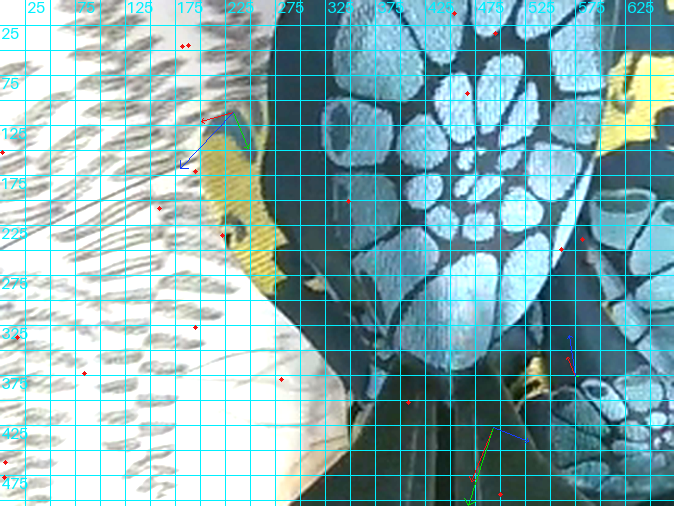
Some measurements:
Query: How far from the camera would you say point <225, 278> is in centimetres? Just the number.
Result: 17.0
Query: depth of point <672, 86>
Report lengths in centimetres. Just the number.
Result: 15.5
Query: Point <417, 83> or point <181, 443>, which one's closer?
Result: point <417, 83>
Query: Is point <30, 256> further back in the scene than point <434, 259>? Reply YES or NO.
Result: YES
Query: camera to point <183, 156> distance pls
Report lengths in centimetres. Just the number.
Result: 16.3
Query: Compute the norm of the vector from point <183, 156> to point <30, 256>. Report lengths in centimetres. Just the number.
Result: 2.8
